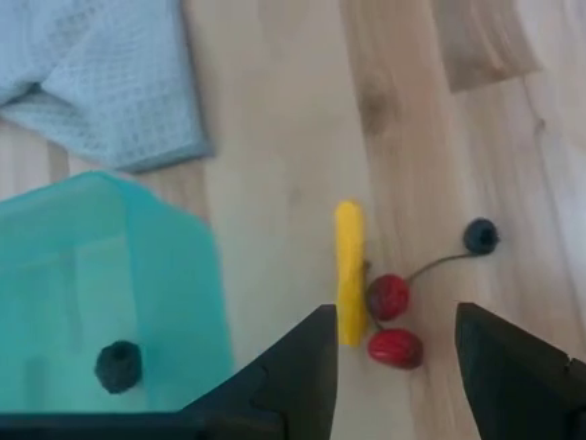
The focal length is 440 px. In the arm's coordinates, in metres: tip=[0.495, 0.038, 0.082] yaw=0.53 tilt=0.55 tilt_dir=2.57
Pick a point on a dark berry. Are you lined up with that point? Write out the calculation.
Dark berry: at (481, 238)
Going straight down, the gripper lands at: (433, 309)
Gap right in the picture: about 0.021 m
Gap up in the picture: about 0.030 m
Picture right, in the arm's axes = (cos(yaw), sin(yaw)) = (cos(0.53), sin(0.53)) = (0.863, 0.506)
Picture up, in the arm's axes = (-sin(yaw), cos(yaw)) = (-0.506, 0.863)
Move = gap right * picture right + gap up * picture up = 0.021 * (0.863, 0.506) + 0.030 * (-0.506, 0.863) = (0.003, 0.037) m
Goal = tip + move = (0.495, 0.038) + (0.003, 0.037) = (0.498, 0.075) m
Distance to move = sqrt(0.003^2 + 0.037^2) = 0.037 m
Lined up (within 0.02 m)? 0.037 >= 0.02, so no
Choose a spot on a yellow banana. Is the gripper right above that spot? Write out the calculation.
Yellow banana: at (348, 288)
Going straight down, the gripper lands at: (433, 309)
Gap right in the picture: about -0.036 m
Gap up in the picture: about 0.010 m
Picture right, in the arm's axes = (cos(yaw), sin(yaw)) = (cos(0.53), sin(0.53)) = (0.863, 0.506)
Picture up, in the arm's axes = (-sin(yaw), cos(yaw)) = (-0.506, 0.863)
Move = gap right * picture right + gap up * picture up = -0.036 * (0.863, 0.506) + 0.010 * (-0.506, 0.863) = (-0.036, -0.010) m
Goal = tip + move = (0.495, 0.038) + (-0.036, -0.010) = (0.459, 0.028) m
Distance to move = sqrt((-0.036)^2 + (-0.010)^2) = 0.037 m
Lined up (within 0.02 m)? 0.037 >= 0.02, so no
